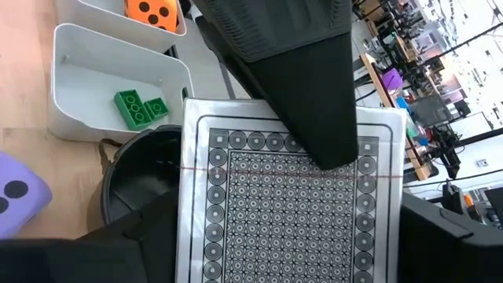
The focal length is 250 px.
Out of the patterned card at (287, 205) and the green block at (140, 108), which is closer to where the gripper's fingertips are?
The patterned card
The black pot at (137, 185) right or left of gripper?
Left
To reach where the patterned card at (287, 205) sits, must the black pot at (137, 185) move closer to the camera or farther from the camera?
Closer
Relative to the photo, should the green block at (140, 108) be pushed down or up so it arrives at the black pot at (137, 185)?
Down
